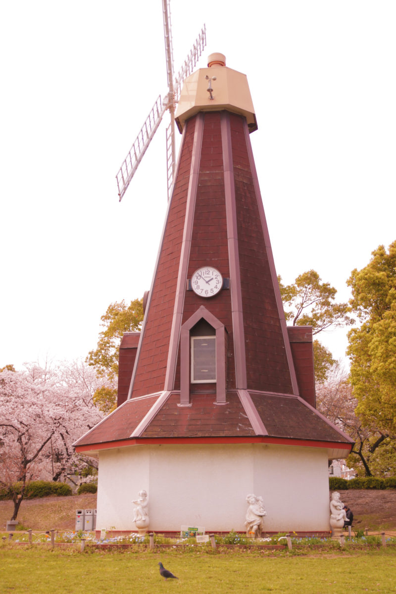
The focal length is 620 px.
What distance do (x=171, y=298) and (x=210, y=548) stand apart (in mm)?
6669

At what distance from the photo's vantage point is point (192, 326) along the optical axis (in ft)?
49.1

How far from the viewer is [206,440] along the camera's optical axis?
1327 centimetres

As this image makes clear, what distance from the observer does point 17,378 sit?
1259 inches

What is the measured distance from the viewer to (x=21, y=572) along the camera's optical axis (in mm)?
9578

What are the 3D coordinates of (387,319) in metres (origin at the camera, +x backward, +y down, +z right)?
(-17.47, 0.62, 5.37)

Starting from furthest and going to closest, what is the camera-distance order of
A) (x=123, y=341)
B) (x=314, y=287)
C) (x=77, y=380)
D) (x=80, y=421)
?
(x=77, y=380), (x=80, y=421), (x=314, y=287), (x=123, y=341)

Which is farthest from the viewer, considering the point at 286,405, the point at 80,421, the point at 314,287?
the point at 80,421

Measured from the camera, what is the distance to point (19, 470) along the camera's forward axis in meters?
22.5

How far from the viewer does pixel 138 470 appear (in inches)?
544

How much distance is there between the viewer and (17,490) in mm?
22906

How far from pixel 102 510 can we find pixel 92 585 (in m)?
6.13

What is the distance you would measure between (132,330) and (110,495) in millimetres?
12147

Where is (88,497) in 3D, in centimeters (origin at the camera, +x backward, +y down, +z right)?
(-2570, 837, -457)

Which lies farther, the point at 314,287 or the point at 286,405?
the point at 314,287

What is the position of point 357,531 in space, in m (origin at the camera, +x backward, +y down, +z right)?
(-13.16, 5.01, 3.41)

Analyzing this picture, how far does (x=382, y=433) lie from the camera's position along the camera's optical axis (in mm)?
24031

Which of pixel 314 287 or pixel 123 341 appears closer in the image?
pixel 123 341

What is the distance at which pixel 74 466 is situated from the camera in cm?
3394

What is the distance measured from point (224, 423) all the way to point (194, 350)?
2.21 metres

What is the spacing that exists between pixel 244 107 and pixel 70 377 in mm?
26134

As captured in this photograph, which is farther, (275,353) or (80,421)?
(80,421)

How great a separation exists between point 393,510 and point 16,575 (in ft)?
46.9
